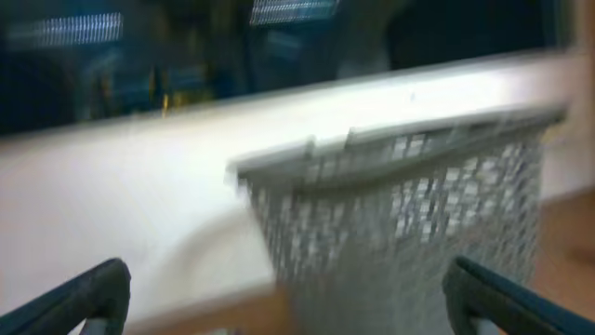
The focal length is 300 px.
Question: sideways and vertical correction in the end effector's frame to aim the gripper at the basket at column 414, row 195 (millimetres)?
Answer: 108 mm right, 74 mm down

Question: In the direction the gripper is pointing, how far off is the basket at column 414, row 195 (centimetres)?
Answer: About 17.1 cm

